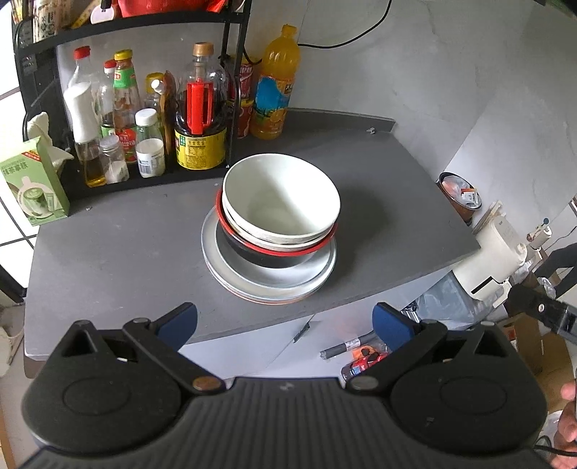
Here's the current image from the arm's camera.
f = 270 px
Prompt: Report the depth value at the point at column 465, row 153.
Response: Approximately 108.5cm

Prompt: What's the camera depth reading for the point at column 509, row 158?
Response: Approximately 85.7cm

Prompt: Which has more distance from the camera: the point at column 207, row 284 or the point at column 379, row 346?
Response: The point at column 379, row 346

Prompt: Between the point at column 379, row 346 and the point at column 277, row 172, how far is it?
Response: Approximately 97.9cm

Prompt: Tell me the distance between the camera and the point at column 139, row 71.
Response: Approximately 43.4cm

